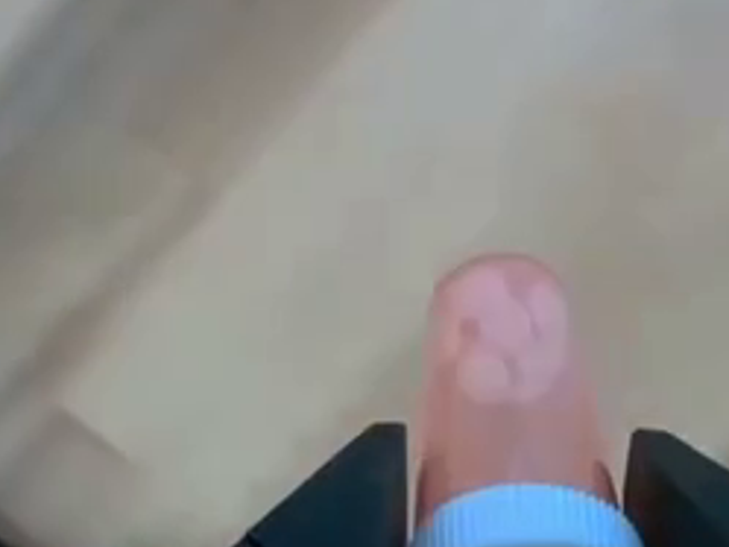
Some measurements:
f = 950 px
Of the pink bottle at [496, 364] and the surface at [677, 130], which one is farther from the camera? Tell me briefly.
The surface at [677, 130], it's more distant.
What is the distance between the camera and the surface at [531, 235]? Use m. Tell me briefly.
The camera is 0.404 metres from the surface at [531, 235].
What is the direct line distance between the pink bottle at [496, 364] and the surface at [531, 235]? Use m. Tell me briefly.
Around 0.291 metres, point to point.
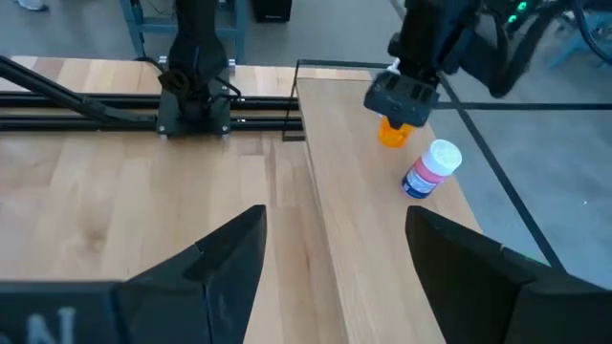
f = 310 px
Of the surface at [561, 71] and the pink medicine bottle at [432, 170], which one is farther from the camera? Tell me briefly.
The surface at [561, 71], it's more distant.
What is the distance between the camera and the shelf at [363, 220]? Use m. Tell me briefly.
The camera is 0.355 metres from the shelf at [363, 220].
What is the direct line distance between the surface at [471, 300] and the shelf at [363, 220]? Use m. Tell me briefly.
Around 0.288 metres, point to point.
